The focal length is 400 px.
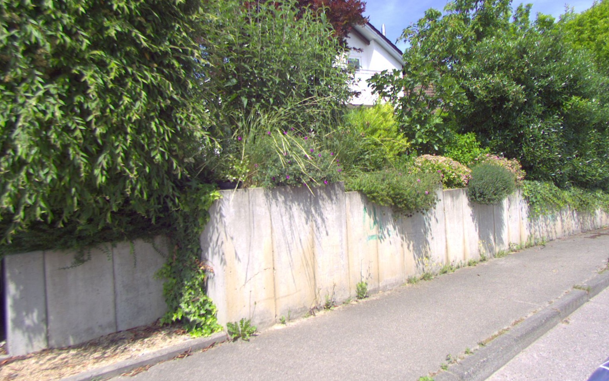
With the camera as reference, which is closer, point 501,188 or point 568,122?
point 501,188

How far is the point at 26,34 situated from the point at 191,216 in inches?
70.0

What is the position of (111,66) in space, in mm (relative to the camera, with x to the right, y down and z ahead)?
(-1268, -781, 2526)

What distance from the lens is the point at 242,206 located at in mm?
3355

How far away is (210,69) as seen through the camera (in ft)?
12.1

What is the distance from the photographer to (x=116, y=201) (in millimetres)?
2855

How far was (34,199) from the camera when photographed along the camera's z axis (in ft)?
9.17

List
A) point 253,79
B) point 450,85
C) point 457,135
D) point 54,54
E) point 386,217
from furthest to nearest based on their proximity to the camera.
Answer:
point 457,135 → point 450,85 → point 386,217 → point 253,79 → point 54,54

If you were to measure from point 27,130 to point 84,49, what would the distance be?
604 millimetres

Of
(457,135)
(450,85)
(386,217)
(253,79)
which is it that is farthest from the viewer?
(457,135)

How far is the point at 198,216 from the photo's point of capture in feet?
11.3

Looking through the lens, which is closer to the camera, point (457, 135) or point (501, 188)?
point (501, 188)

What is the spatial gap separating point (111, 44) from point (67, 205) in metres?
1.11

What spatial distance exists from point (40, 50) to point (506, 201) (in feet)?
22.1

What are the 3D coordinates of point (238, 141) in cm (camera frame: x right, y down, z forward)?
(-65, -46, 388)

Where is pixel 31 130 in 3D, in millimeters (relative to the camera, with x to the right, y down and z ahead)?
(-1672, -353, 2367)

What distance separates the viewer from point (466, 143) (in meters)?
7.58

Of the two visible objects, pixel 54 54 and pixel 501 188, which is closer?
pixel 54 54

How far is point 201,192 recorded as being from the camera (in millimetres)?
3415

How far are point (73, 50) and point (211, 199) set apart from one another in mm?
1437

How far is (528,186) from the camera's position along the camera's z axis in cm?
726

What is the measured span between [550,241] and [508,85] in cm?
298

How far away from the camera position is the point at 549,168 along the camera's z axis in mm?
8031
